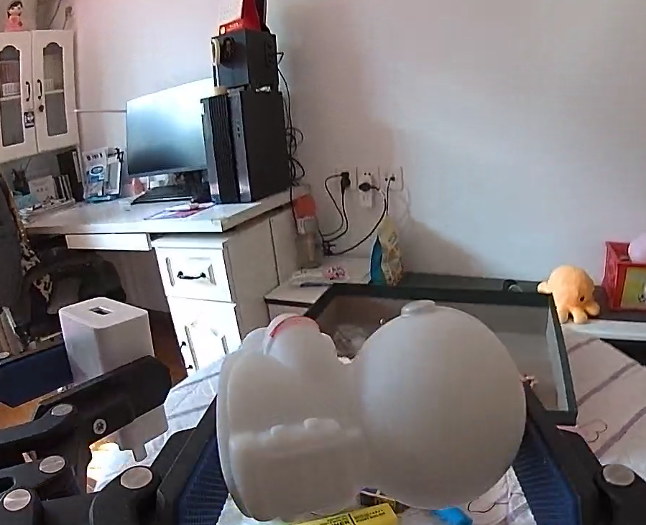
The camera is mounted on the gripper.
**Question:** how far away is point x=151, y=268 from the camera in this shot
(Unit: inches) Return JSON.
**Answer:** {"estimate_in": 88.9}

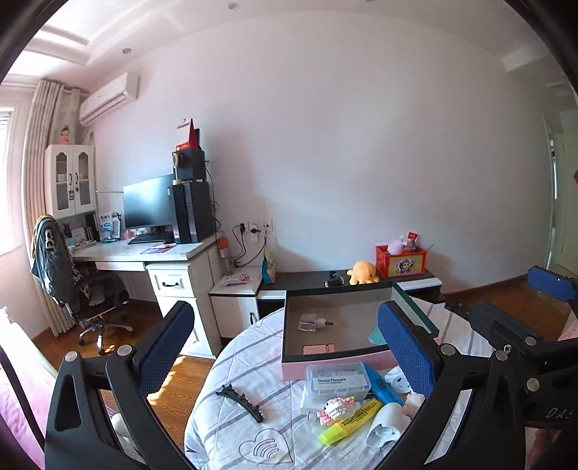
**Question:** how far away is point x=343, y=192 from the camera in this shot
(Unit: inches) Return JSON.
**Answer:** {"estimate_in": 57.5}

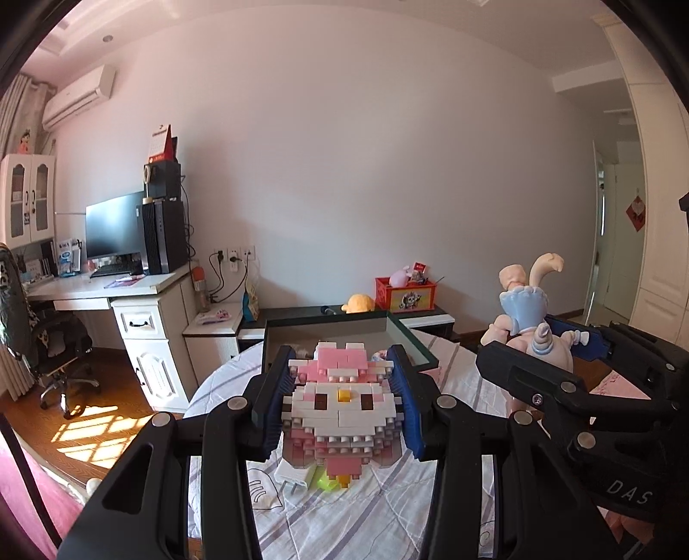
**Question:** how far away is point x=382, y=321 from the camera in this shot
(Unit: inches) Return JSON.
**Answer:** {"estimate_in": 24.1}

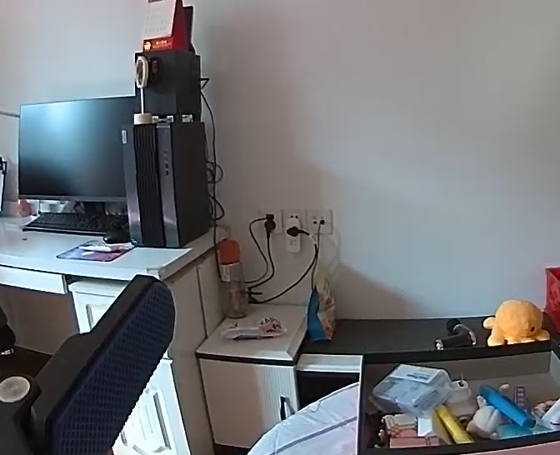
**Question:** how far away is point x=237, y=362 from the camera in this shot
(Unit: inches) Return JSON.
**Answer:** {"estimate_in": 58.2}

